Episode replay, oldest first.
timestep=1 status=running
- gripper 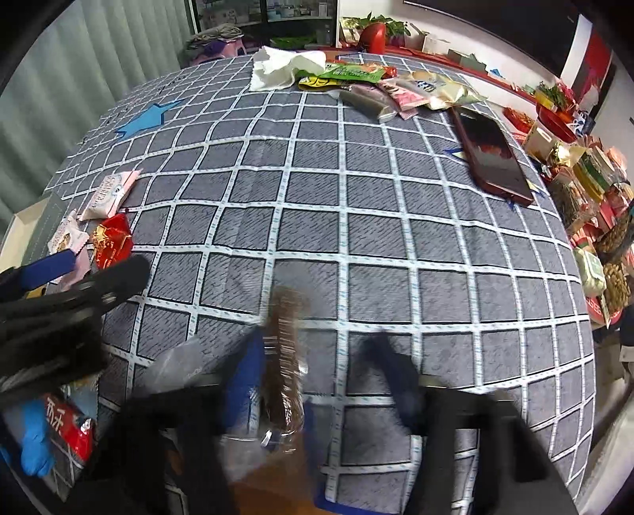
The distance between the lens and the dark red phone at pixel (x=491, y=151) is 19.0 cm.
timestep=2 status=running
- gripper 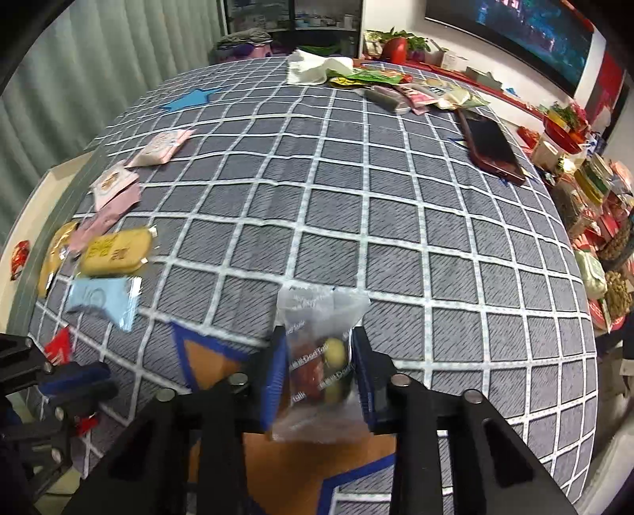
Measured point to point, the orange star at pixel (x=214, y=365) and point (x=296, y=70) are 44.2 cm apart.
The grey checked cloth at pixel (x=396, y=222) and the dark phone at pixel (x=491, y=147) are 20.4 cm apart.
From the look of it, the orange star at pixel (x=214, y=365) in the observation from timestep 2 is 11.6 cm from the camera.
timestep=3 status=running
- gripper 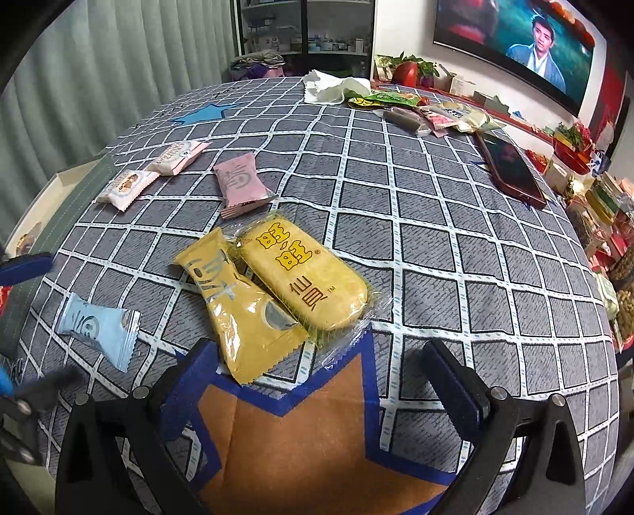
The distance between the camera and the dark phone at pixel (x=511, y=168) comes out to 20.9 cm.
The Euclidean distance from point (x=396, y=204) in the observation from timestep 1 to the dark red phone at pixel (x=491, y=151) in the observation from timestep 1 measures 15.5 cm.
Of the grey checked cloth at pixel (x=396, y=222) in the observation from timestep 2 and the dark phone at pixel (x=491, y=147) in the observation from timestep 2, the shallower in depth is the grey checked cloth.
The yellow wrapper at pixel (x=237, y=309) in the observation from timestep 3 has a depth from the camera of 10.9 cm.
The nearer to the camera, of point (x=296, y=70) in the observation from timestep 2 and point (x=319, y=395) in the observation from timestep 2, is point (x=319, y=395) in the observation from timestep 2.
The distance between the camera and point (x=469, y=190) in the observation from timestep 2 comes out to 18.3 cm.
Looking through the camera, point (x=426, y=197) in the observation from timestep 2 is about 17.5 cm away.
